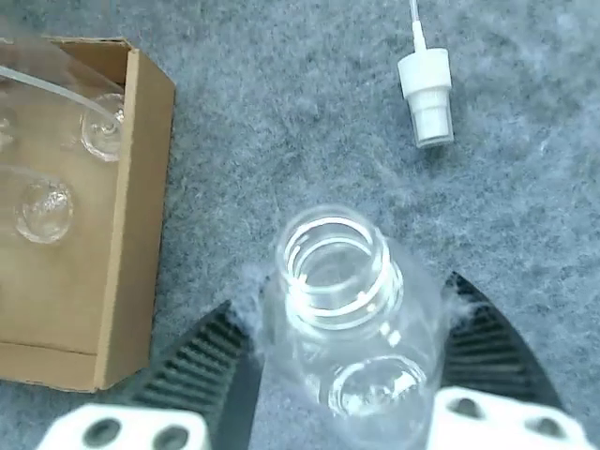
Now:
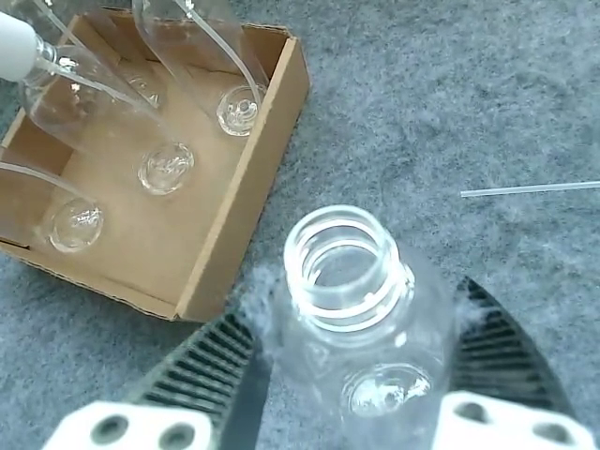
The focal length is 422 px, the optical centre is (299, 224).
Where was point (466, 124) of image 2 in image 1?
[345, 103]
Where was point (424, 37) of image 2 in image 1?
[284, 5]
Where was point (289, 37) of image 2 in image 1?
[130, 50]
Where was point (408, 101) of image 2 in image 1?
[283, 86]
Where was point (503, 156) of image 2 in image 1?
[386, 133]
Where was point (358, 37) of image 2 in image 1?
[214, 15]
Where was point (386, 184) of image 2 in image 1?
[279, 185]
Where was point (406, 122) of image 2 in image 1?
[285, 112]
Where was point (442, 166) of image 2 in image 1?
[329, 155]
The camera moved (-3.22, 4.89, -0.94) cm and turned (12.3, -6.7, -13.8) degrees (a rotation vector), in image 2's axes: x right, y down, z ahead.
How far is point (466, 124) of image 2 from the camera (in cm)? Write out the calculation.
In image 1: (345, 103)
Lens distortion: small
Corrected for the turn = (345, 103) rotated by (-12.3, 6.7, 13.8) degrees = (410, 214)
Parallax in y = 214 - 124 = 90 px
Pixels from centre = 214 - 224 = -10 px
Depth = (focal length · move down - pixels from centre · move ahead) / parallax = (422 · 4.89 - (-10) · (-0.94)) / 90 = (2063.58 - 9.4) / 90 = 2054.18 / 90 = 22.8 cm
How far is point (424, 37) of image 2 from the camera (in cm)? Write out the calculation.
In image 1: (284, 5)
Lens distortion: small
Corrected for the turn = (284, 5) rotated by (-12.3, 6.7, 13.8) degrees = (371, 116)
Parallax in y = 116 - 37 = 79 px
Pixels from centre = 116 - 224 = -108 px
Depth = (focal length · move down - pixels from centre · move ahead) / parallax = (422 · 4.89 - (-108) · (-0.94)) / 79 = (2063.58 - 101.52) / 79 = 1962.06 / 79 = 24.8 cm
